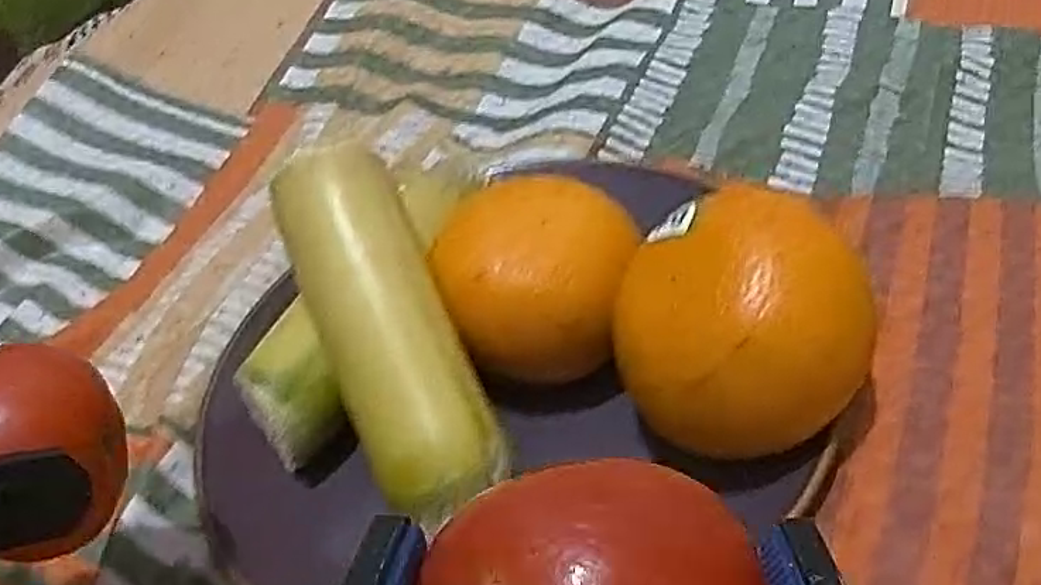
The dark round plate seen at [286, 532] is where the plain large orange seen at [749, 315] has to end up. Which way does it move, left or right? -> Left.
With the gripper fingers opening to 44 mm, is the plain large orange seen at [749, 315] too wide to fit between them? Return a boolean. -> True
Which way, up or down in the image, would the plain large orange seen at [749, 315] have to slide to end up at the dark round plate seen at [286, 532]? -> Down.
